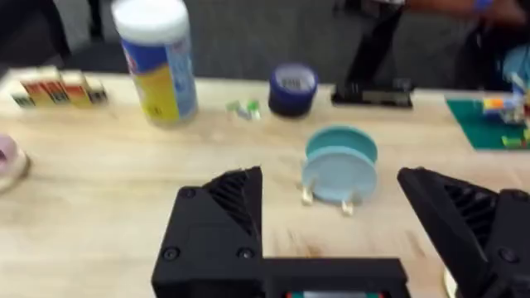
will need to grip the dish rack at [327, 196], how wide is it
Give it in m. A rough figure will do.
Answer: 0.11 m
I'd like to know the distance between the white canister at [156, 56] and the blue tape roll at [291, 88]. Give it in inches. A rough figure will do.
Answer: 10 in
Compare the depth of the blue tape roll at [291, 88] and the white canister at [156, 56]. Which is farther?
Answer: The blue tape roll
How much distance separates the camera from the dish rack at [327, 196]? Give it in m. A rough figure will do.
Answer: 0.51 m
